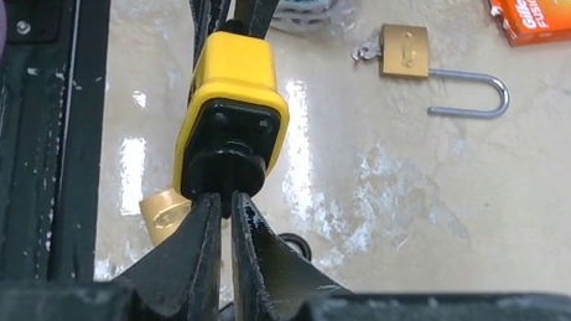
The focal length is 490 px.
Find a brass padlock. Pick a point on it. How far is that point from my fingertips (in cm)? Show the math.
Where the fingertips would meet: pixel (225, 202), depth ≈ 14.9 cm
Brass padlock: pixel (403, 42), depth ≈ 48.9 cm
Forward = object depth − fingertip depth = 48.9 − 14.9 = 34.0 cm
Right of the fingertips ≈ 17.5 cm
Down from the fingertips ≈ -12.0 cm
Distance = √(forward² + right² + down²) = √(34.0² + 17.5² + (-12.0)²) = 40.1 cm
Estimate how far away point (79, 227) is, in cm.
44.8
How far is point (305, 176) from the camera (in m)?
0.458
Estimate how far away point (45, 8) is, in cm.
51.9
